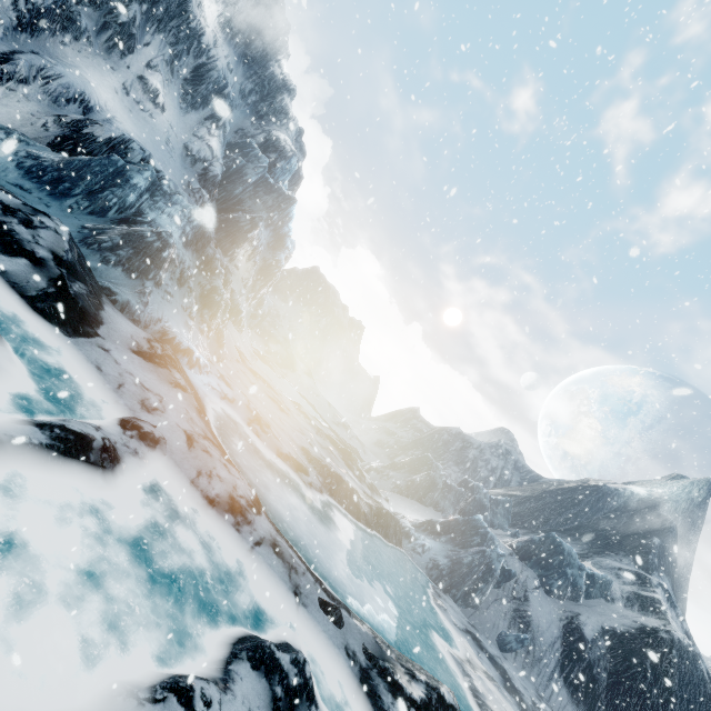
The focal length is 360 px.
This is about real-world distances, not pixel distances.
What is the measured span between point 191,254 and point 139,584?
16.5 m

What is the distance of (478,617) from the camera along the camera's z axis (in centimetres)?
2545

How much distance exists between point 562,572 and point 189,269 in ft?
122

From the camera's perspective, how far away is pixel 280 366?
214 feet

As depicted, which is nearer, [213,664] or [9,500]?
[9,500]

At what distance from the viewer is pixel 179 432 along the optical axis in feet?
29.6

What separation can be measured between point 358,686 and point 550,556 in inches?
1271

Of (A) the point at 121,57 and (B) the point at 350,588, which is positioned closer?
(B) the point at 350,588

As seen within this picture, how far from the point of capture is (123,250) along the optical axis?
14.1 meters

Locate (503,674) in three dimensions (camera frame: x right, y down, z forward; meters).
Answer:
(7.73, 16.65, 18.53)

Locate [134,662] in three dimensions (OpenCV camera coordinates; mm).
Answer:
(-2694, 3753, 4344)

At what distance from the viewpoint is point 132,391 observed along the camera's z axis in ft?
28.9

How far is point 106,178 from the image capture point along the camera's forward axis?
1516cm

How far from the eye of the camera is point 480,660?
18203 millimetres

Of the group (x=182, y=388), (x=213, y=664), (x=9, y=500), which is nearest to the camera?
(x=9, y=500)

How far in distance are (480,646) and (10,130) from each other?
32949 millimetres

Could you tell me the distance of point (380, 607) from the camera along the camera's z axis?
13.2m

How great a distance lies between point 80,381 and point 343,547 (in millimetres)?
11950

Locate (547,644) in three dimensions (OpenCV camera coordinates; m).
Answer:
(13.59, 20.53, 25.22)

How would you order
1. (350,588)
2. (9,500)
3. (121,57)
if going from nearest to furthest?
(9,500), (350,588), (121,57)

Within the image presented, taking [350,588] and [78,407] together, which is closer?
[78,407]

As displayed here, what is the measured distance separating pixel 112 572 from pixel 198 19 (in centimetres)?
3944

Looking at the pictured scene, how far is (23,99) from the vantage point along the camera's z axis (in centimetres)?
1454
